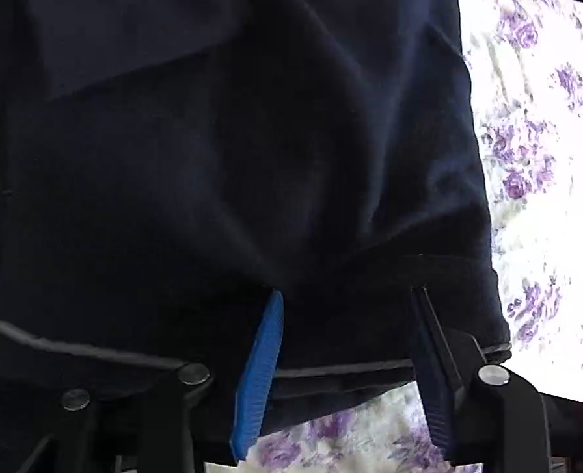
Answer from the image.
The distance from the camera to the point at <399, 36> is 16.5 cm.
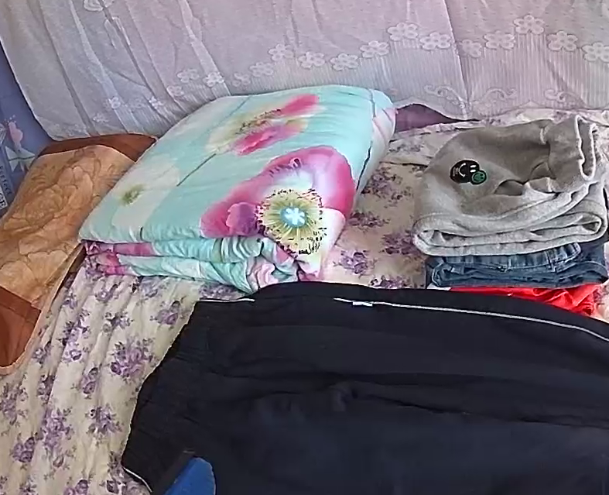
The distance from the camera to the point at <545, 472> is 34.8 cm.
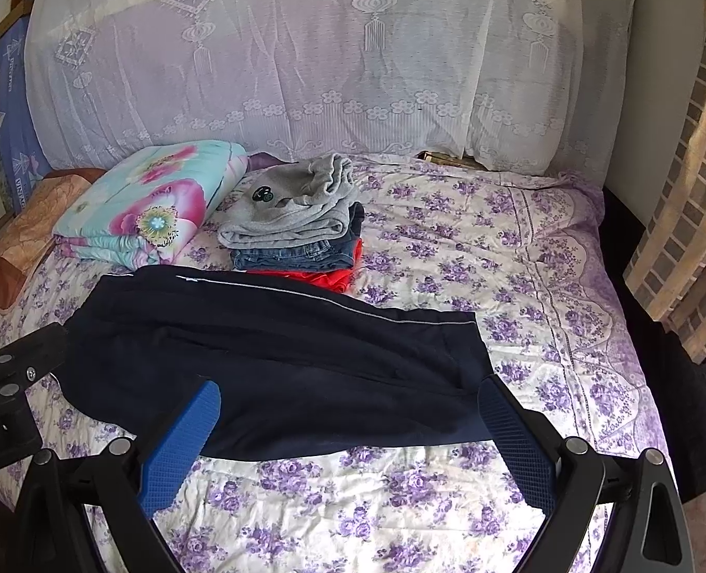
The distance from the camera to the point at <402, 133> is 68.6 cm.
